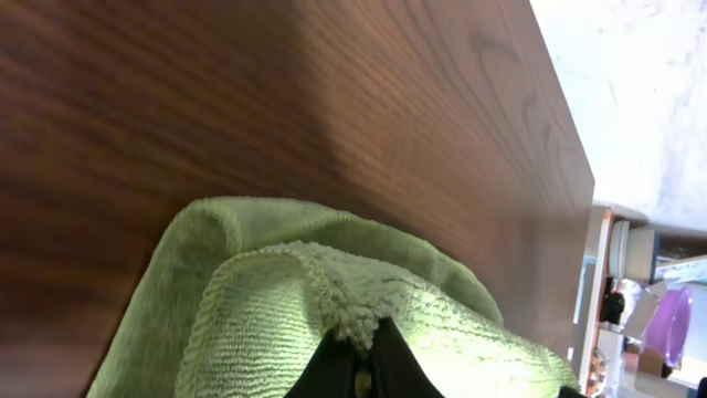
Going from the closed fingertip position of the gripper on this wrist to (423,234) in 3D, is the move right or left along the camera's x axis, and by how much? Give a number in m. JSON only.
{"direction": "right", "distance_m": 0.045}

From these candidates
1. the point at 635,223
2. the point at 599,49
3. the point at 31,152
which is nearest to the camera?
the point at 31,152

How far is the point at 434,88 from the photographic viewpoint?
0.227m

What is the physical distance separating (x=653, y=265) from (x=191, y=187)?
1.316 m

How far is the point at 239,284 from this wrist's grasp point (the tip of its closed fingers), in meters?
0.037

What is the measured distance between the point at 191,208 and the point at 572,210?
665 mm

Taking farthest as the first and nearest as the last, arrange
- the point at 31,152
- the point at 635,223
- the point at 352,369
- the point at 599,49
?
1. the point at 635,223
2. the point at 599,49
3. the point at 31,152
4. the point at 352,369

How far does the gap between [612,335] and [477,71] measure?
3.723 ft

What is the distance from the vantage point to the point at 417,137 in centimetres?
21.7

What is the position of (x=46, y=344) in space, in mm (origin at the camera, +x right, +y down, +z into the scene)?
(-81, 38, 93)

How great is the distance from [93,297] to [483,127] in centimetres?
27.5

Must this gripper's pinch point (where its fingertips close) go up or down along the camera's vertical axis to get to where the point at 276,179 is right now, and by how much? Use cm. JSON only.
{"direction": "up", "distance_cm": 4.2}

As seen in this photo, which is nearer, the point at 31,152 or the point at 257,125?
the point at 31,152

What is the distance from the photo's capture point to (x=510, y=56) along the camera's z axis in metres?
0.322

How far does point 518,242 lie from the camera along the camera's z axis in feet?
1.305

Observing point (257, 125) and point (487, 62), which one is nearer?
point (257, 125)

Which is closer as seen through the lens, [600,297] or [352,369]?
[352,369]

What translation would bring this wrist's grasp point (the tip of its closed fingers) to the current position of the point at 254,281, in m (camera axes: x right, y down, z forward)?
(-0.030, -0.009, 0.014)

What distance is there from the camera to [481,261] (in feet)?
1.048

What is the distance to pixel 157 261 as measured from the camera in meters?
0.108

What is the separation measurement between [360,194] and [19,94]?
13.0 cm

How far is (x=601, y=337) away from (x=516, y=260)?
0.912 meters

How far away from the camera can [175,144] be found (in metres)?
0.111

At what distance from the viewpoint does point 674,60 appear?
42.3 centimetres

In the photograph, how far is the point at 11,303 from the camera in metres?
0.087

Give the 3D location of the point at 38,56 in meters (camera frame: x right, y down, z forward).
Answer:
(-0.076, -0.034, 0.085)

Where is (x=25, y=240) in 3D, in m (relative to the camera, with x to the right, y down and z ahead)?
(-0.081, 0.010, 0.087)
